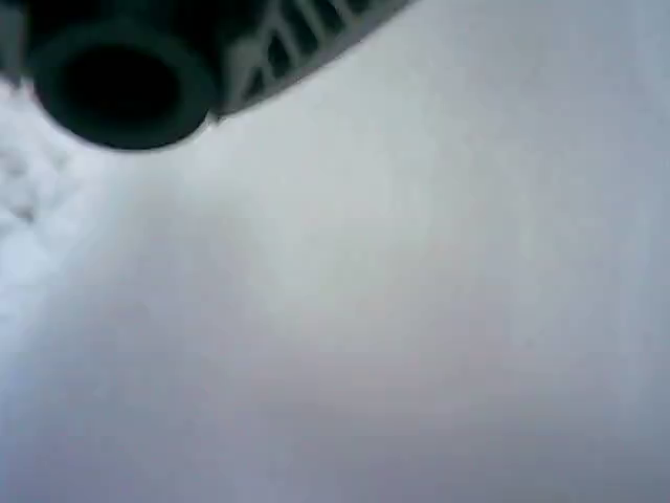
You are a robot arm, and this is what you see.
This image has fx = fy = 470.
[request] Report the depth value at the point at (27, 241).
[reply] approximately 0.181 m
